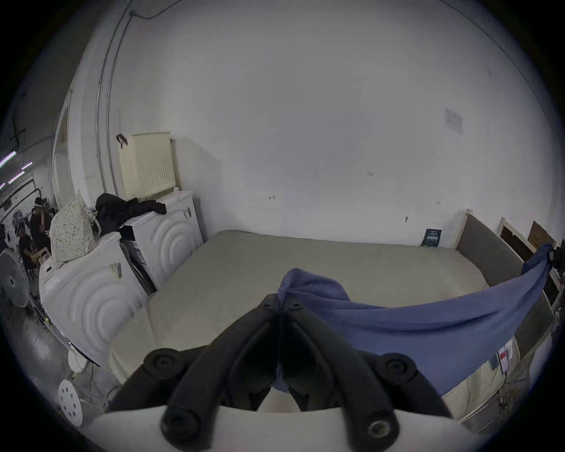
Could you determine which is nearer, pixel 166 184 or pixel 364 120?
pixel 364 120

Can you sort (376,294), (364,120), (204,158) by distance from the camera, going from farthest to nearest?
(204,158) → (364,120) → (376,294)

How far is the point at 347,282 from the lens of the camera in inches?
29.48

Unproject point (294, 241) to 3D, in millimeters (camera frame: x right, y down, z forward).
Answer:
(76, 99, 1120)

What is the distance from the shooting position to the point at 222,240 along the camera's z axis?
1.141m

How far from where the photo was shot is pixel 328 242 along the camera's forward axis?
1.094m

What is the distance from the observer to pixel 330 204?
1.071 meters

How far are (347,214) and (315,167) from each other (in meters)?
0.377

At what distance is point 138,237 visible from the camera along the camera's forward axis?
2.195 ft

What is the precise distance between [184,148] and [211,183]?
399mm

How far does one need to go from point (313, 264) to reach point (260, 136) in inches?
33.72

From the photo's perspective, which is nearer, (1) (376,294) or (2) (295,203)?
(1) (376,294)

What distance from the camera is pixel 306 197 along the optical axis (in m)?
1.087

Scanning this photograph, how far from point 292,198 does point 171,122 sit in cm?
122.0

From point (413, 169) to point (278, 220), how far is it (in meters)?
1.006

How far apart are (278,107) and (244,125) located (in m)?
0.250

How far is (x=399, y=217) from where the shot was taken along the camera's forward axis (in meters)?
0.985

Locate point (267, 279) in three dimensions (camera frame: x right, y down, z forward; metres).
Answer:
(-0.078, 0.261, 0.797)

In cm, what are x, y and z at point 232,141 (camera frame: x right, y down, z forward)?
(-34.5, -58.6, 101.9)

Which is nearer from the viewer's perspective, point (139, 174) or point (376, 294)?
point (376, 294)

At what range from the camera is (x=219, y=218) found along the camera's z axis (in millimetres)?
1325

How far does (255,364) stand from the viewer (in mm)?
64

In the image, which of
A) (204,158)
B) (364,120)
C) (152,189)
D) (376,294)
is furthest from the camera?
(204,158)
